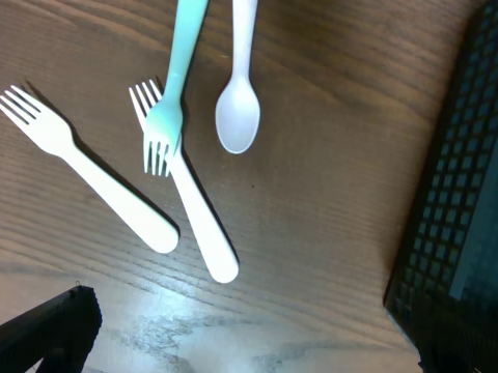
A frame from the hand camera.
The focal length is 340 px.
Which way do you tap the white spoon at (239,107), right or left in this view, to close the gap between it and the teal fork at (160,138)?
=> Left
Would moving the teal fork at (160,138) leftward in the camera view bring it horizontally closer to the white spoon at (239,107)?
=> No
